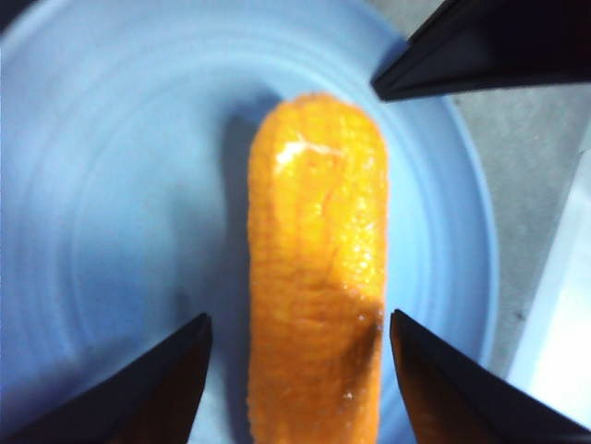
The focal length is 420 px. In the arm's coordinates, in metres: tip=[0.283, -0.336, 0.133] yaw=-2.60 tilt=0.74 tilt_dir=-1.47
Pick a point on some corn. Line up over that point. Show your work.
Corn: pixel (319, 277)
Going straight down, the gripper lands at: (304, 323)
Offset right in the picture ≈ 0.003 m
Offset up in the picture ≈ 0.013 m
Picture right, in the arm's axes = (cos(yaw), sin(yaw)) = (cos(-2.60), sin(-2.60)) = (-0.857, -0.516)
Picture up, in the arm's axes = (-sin(yaw), cos(yaw)) = (0.516, -0.857)
Move = offset right × picture right + offset up × picture up = 0.003 × (-0.857, -0.516) + 0.013 × (0.516, -0.857) = (0.004, -0.013) m
Target = tip + move = (0.283, -0.336) + (0.004, -0.013) = (0.287, -0.349) m
Length of the move = √(0.004² + (-0.013)²) = 0.014 m
Lined up before moving (within 0.02 m)? 0.014 < 0.02, so yes
